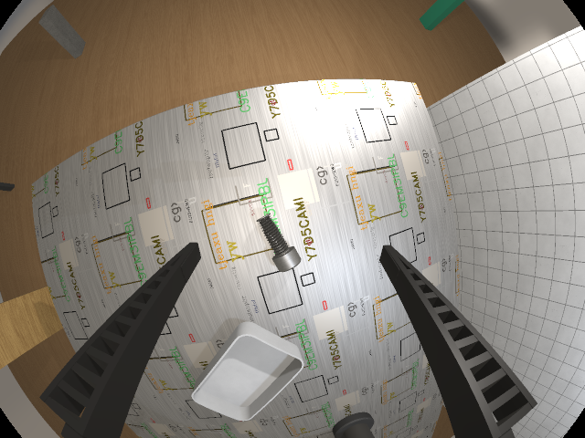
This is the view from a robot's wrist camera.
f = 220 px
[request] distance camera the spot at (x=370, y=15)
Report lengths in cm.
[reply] 119.3 cm
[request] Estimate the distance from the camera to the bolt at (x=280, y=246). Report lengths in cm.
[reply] 24.9 cm
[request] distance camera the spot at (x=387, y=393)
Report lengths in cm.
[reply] 31.2 cm
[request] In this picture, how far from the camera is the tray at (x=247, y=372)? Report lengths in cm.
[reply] 26.4 cm
